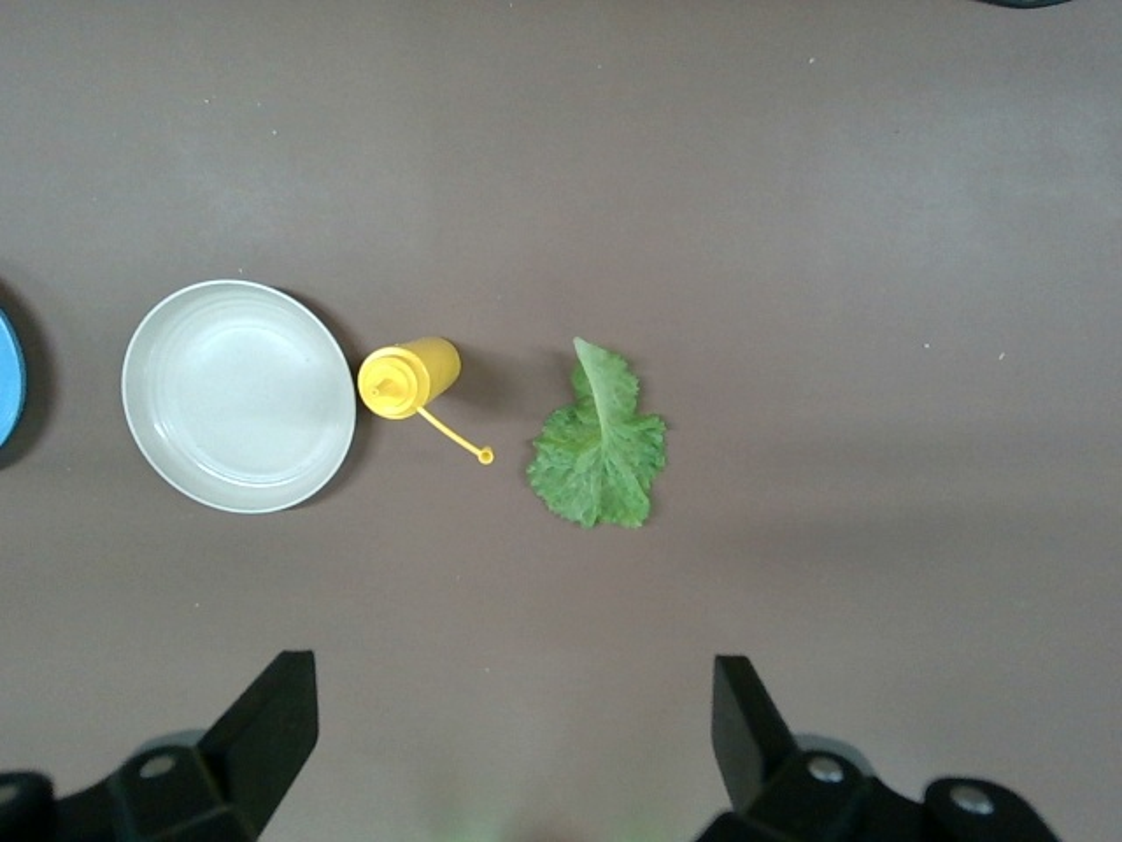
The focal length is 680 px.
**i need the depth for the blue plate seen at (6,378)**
roughly 573 millimetres

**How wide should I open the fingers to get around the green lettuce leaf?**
roughly 108 millimetres

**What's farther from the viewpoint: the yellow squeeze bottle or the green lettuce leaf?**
the green lettuce leaf

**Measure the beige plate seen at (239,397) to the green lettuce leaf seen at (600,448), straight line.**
roughly 315 millimetres

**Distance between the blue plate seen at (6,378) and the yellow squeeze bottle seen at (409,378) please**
roughly 405 millimetres

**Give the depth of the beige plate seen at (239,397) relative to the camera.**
roughly 584 millimetres

